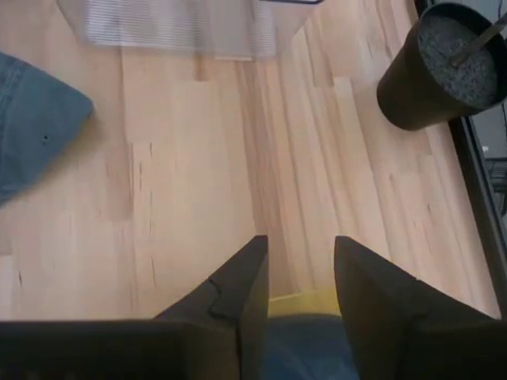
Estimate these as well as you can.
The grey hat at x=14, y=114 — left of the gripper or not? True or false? true
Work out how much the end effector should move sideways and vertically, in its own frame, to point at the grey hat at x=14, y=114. 0.210 m to the left, 0.020 m up
